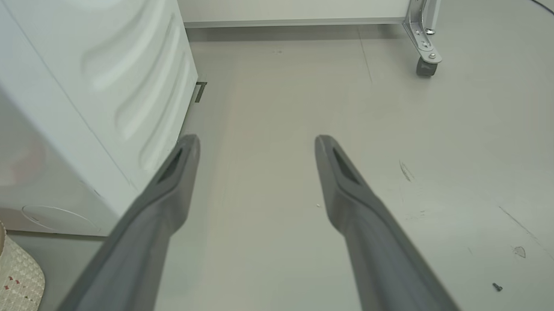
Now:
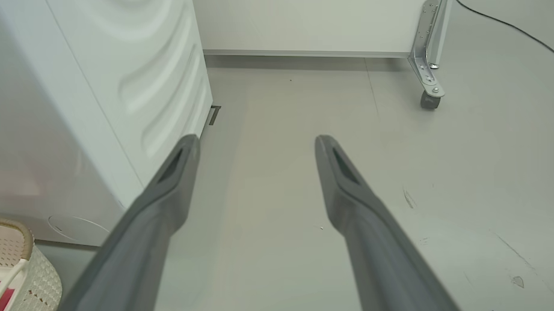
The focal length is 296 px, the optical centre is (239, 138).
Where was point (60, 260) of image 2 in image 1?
[39, 251]
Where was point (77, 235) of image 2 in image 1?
[57, 225]
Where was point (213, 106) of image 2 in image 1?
[198, 82]
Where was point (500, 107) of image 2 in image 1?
[499, 72]
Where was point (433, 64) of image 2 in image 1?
[429, 29]
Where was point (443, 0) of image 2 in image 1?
out of view
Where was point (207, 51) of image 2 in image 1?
[187, 23]
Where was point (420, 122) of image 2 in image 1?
[415, 91]
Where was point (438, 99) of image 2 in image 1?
[434, 65]
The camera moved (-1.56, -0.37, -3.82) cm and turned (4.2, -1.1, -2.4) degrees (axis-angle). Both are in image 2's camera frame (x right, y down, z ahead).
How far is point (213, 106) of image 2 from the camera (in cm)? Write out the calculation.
In image 1: (198, 82)
Lens distortion: small
Corrected for the turn = (198, 82) rotated by (-4.2, 1.1, 2.4) degrees = (206, 103)
Shift in x = 206 − 213 = -7 px, too small to triangulate
Depth ≈ 90.1 cm
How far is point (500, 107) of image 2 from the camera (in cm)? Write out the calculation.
In image 1: (499, 72)
Lens distortion: too large to triangulate
Depth ≈ 79.5 cm
